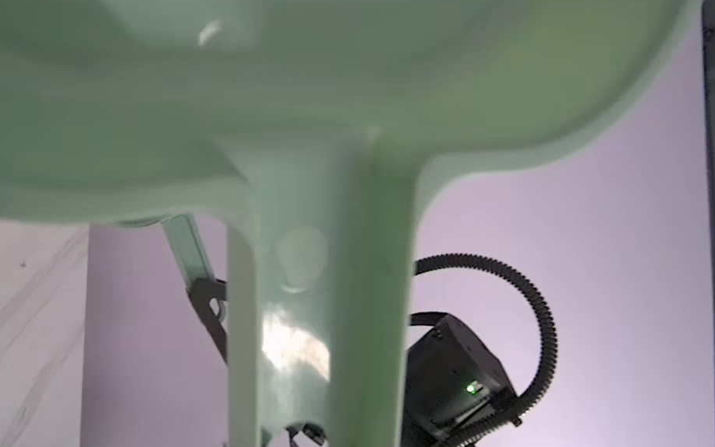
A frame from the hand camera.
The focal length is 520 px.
Input: which one is more distant the spot at (683, 399) or the spot at (446, 399)
Output: spot at (683, 399)
Input: I want to know how far the spot at (197, 283) is from the camera. (in cm) Digits only.
Output: 35.9
Input: How far off is the spot at (274, 371) from whoever took this picture (cm)? Digits only.
Output: 8.6
